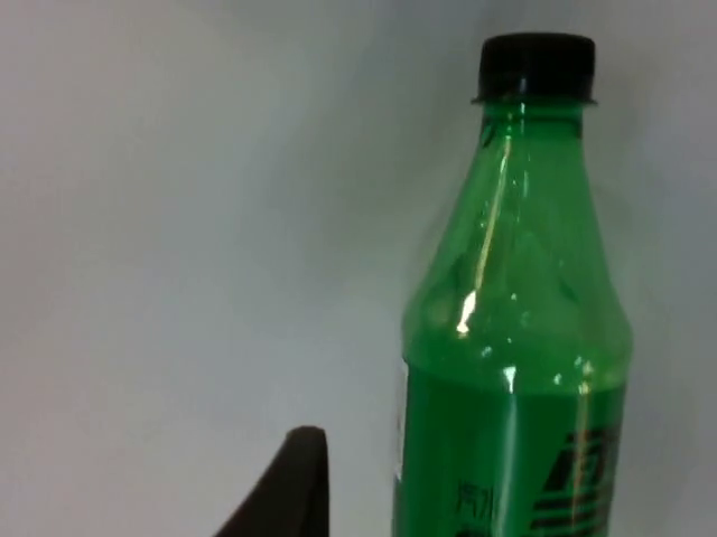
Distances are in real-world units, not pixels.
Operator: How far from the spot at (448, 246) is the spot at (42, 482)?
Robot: About 167 mm apart.
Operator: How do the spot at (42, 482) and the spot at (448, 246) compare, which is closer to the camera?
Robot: The spot at (448, 246) is nearer.
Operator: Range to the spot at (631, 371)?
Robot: 233 mm.
